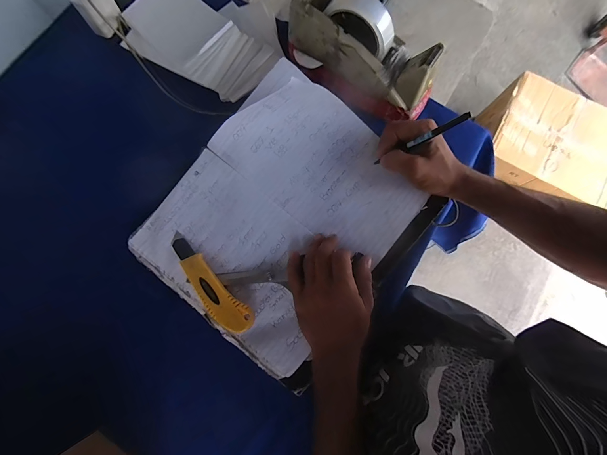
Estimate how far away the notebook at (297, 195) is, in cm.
39.8
